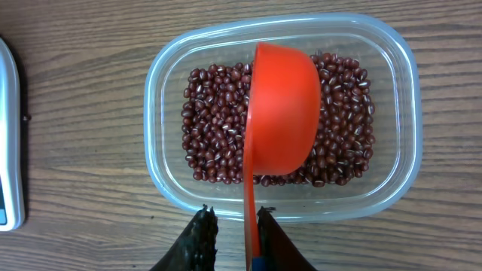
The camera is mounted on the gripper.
> If the goal is to get the bowl @ <352, 35> nearer the photo's vertical midline, should I tap its right or left side?
Right
> Should someone behind the camera, looking the same way, grab the white scale @ <12, 211> with their left or right hand to avoid reaching across their body?
Left
